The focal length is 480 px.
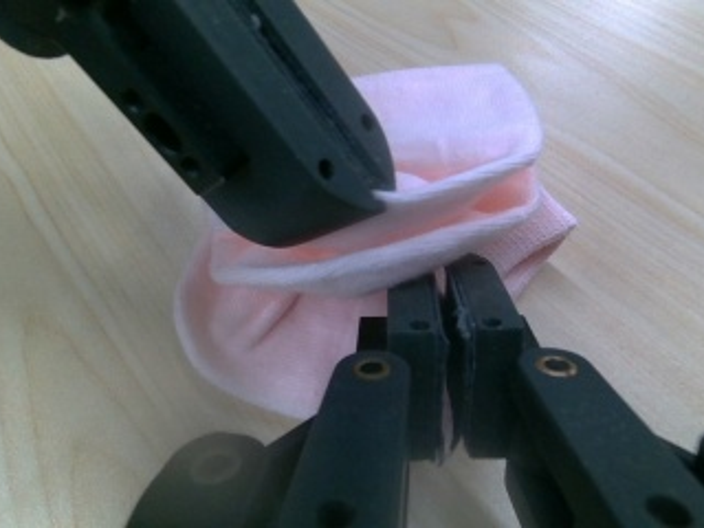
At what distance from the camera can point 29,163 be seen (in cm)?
16.8

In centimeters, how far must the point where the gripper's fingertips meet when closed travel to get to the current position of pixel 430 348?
4.8

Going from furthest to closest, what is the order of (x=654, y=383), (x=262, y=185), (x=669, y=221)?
1. (x=669, y=221)
2. (x=654, y=383)
3. (x=262, y=185)

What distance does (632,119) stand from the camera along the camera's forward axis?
15.2cm

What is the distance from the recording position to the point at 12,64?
7.99 inches

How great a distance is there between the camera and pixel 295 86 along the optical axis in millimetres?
68

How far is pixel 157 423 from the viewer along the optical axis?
4.44 inches

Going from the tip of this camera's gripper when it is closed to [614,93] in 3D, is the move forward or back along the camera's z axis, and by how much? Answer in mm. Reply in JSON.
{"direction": "forward", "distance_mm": 49}

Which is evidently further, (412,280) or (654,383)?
(654,383)

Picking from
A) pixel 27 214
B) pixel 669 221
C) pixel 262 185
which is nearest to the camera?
pixel 262 185

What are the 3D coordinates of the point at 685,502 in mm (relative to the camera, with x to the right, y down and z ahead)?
(30, 21, 40)

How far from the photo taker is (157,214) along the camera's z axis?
0.490 feet

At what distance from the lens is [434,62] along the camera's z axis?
180mm

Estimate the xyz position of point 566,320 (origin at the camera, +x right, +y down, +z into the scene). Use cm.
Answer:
(5.4, 1.4, 11.5)

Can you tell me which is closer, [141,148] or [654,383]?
[654,383]

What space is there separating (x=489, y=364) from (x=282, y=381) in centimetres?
5.4

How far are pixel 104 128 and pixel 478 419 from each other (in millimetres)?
167

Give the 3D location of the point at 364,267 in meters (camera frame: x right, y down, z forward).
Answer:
(0.002, 0.001, 0.081)

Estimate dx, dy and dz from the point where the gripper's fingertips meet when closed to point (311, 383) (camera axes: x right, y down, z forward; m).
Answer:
(-0.027, 0.019, -0.009)

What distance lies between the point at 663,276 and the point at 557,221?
43 mm

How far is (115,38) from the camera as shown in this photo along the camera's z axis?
0.057 m

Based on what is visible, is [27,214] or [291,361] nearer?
[291,361]

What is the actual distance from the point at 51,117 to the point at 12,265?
0.066 m

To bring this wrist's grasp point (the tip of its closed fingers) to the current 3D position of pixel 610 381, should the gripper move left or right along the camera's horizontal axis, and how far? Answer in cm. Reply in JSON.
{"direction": "right", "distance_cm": 4.1}

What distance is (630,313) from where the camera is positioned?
0.114 metres

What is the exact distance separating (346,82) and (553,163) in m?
0.096
